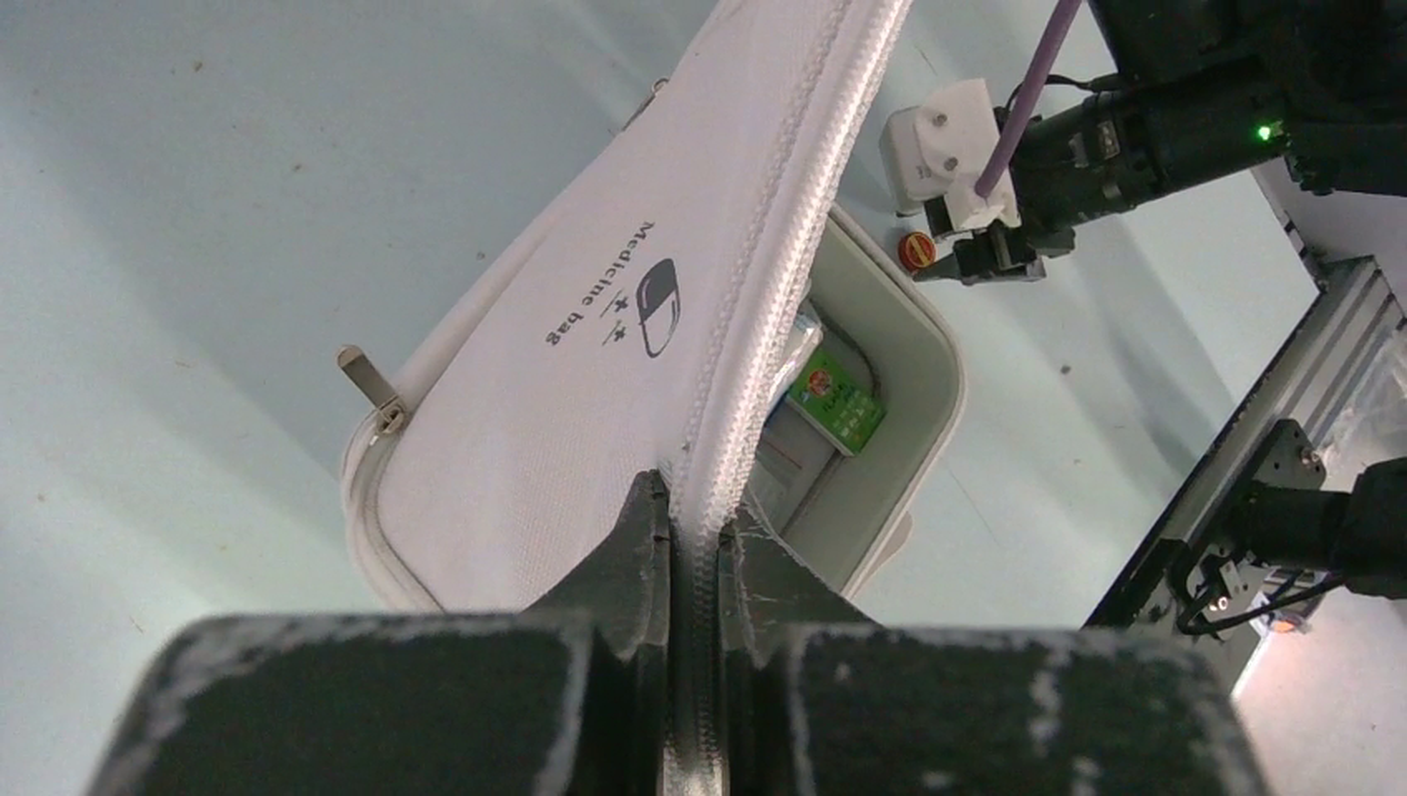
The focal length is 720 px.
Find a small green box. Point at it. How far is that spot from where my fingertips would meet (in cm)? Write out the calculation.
Where the fingertips would meet: at (700, 490), depth: about 14.9 cm
Small green box: at (833, 402), depth: about 41.9 cm
Ahead = object depth - fingertip depth = 41.9 - 14.9 = 27.0 cm
Right of the fingertips: about 7.5 cm
Down from the fingertips: about -1.7 cm
Straight-line distance = sqrt(ahead^2 + right^2 + down^2) = sqrt(27.0^2 + 7.5^2 + (-1.7)^2) = 28.1 cm
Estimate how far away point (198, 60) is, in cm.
33.3
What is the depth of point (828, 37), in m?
0.113
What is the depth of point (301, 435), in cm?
33.9
